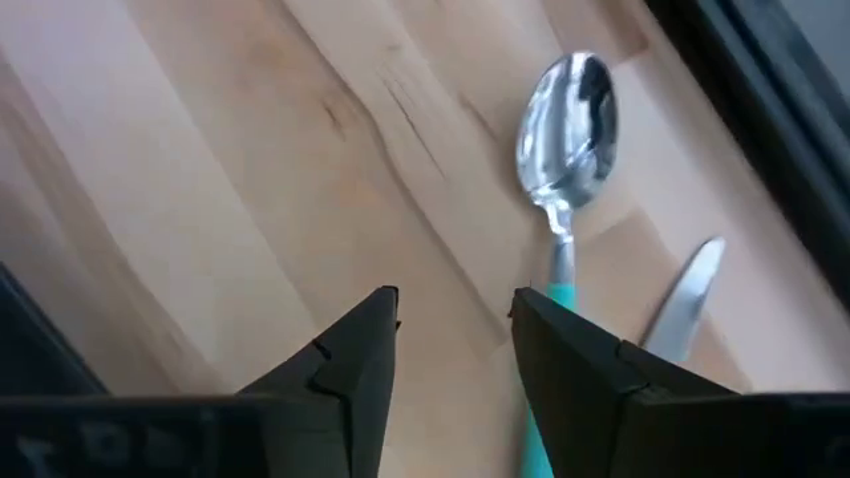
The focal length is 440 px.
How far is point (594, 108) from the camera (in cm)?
16.6
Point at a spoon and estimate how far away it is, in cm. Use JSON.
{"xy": [567, 128], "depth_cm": 16.5}
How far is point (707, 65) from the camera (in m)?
0.184
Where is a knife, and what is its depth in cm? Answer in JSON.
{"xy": [671, 336], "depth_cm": 17.7}
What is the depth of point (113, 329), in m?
0.151
